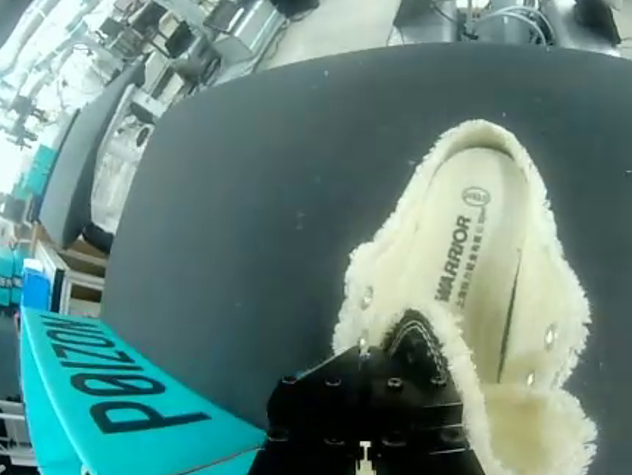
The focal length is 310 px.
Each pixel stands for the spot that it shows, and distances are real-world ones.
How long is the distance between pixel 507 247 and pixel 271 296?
0.183m

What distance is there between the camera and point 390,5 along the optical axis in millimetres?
1375

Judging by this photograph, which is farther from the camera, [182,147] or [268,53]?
[268,53]

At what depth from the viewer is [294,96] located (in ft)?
1.035

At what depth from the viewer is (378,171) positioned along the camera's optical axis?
23.7 centimetres

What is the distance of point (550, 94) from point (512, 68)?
43 millimetres

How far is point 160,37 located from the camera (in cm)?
249.0

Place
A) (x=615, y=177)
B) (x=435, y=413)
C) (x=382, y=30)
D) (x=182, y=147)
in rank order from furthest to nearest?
(x=382, y=30), (x=182, y=147), (x=615, y=177), (x=435, y=413)

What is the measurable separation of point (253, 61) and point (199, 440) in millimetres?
1923

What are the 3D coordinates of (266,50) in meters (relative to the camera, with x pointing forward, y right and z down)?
(1.691, -0.349, -1.164)

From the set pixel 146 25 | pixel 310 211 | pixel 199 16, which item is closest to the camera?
pixel 310 211

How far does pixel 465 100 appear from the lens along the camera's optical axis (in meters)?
0.215

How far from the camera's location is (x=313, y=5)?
1.676m

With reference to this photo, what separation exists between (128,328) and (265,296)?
26.0cm

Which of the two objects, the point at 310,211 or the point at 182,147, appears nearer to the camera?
the point at 310,211

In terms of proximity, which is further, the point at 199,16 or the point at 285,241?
the point at 199,16

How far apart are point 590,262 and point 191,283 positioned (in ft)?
1.158

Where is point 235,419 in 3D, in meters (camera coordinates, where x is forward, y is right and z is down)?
(0.233, -0.075, 0.157)

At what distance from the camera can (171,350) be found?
30.6 centimetres

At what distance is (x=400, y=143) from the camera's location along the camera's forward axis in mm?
234

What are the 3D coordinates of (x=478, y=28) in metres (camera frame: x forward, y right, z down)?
(0.667, 0.449, -0.622)

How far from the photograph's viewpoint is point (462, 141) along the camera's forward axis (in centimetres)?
16.4

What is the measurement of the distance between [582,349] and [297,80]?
0.367 metres
